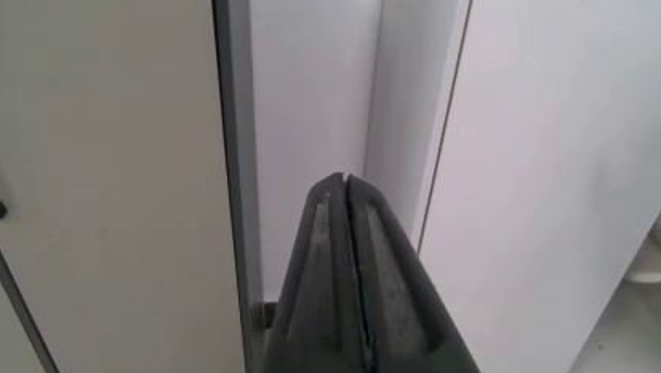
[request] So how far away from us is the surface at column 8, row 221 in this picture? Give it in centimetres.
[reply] Maybe 40.3cm.
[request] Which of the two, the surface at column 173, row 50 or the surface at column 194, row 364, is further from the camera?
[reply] The surface at column 194, row 364 is the farther one.
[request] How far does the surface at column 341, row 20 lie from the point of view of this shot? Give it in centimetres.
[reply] Roughly 56.0cm.
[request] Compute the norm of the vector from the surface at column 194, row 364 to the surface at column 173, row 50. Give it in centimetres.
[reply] Just about 34.5cm.
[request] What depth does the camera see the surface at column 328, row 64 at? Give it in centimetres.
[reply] Looks like 59.7cm.
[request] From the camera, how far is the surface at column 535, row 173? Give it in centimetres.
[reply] Roughly 42.5cm from the viewpoint.
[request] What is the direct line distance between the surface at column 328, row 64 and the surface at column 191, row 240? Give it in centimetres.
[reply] Approximately 26.9cm.
